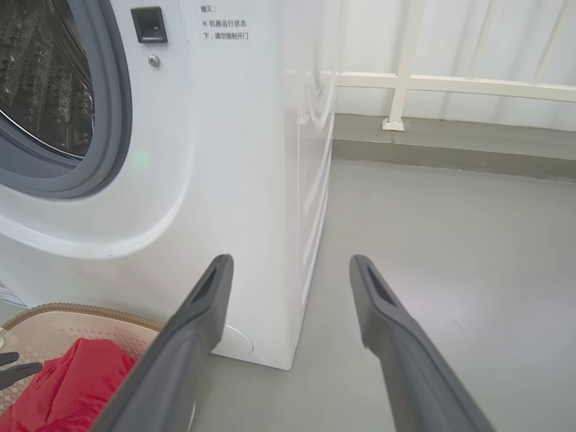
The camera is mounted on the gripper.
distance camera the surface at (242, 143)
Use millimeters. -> 225
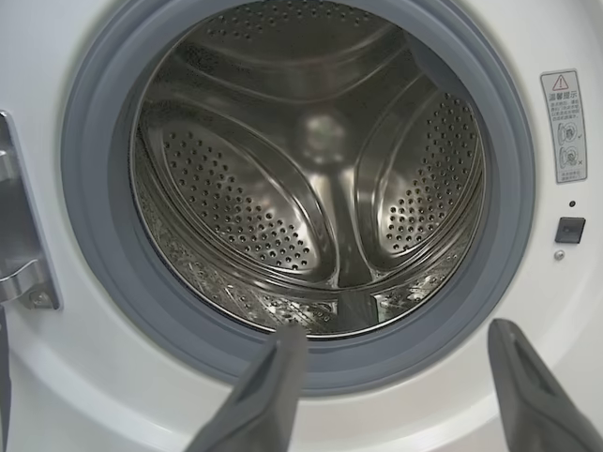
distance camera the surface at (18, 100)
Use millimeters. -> 347
